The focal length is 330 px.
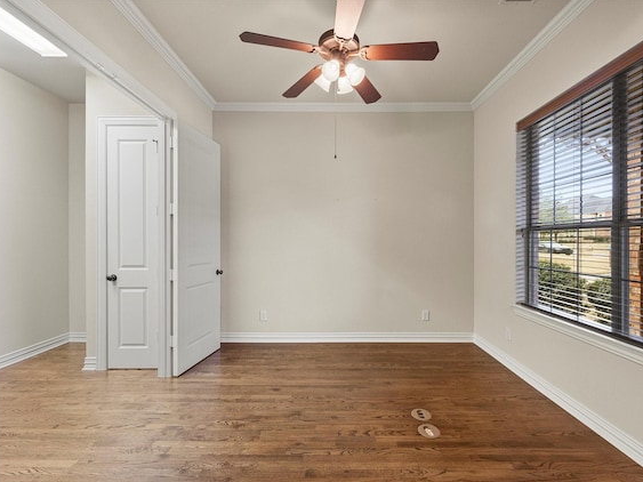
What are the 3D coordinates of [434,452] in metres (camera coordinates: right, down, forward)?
(0.66, 1.24, 1.87)

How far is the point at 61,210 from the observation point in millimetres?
4003

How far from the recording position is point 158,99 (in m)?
2.76

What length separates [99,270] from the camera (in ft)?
10.4

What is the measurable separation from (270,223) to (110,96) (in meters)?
1.97

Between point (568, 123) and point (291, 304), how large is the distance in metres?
3.18

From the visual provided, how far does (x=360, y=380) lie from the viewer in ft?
9.36

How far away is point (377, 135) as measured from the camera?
390cm

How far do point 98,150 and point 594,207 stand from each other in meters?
4.15

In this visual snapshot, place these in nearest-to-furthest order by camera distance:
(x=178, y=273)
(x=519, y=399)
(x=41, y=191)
(x=519, y=399)
(x=178, y=273)
(x=41, y=191)

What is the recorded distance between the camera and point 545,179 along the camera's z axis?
2647 millimetres

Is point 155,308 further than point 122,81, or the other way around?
point 155,308

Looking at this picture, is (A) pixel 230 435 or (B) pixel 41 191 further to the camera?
(B) pixel 41 191

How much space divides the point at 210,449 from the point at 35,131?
3.89 metres

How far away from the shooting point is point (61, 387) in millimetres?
2807

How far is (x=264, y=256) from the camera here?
3980 mm

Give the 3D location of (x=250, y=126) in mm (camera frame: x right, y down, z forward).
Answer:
(-848, -1387, 3970)

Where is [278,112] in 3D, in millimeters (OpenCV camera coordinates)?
(-515, -1548, 3946)

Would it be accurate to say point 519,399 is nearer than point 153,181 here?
Yes

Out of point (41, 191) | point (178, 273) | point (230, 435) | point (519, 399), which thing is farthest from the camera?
point (41, 191)

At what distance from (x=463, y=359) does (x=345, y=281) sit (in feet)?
5.00

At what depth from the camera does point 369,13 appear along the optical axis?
232 cm

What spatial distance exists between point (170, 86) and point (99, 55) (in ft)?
3.14
